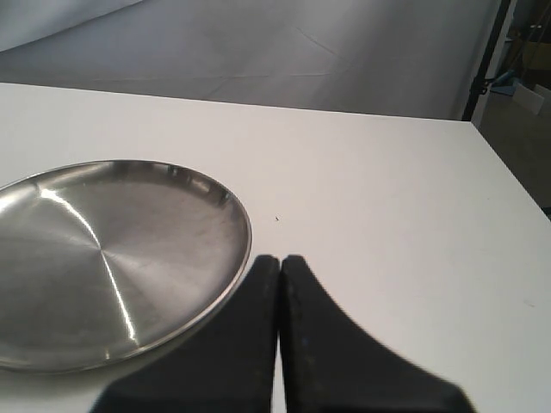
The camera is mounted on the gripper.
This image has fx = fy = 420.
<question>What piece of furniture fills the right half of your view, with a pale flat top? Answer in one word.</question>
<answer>Table</answer>
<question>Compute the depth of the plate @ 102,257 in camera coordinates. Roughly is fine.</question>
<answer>0.36 meters</answer>
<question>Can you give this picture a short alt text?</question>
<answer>A round, shiny metal plate sits on a white table, with dark gripper fingers at the bottom of the view.</answer>
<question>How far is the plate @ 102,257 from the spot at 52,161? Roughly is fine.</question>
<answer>0.19 meters</answer>
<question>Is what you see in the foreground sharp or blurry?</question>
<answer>The foreground is reasonably sharp, with clear edges.</answer>
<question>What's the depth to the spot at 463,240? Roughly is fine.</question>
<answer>0.42 meters</answer>
